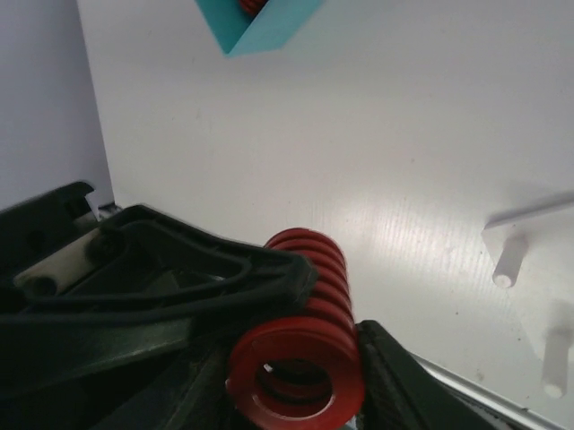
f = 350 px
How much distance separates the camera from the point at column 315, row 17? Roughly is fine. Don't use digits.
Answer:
thirty-two centimetres
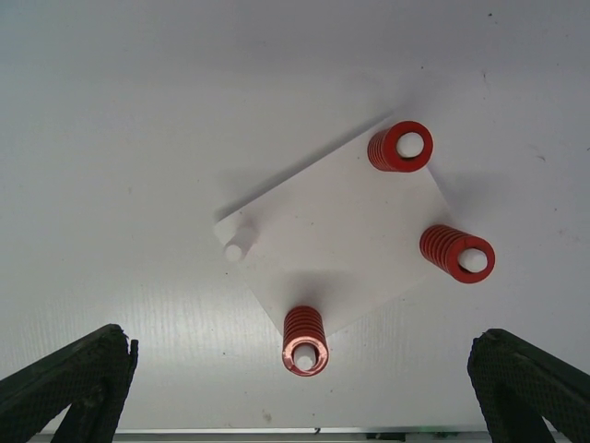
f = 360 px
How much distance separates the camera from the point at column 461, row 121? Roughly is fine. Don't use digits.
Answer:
twenty-seven centimetres
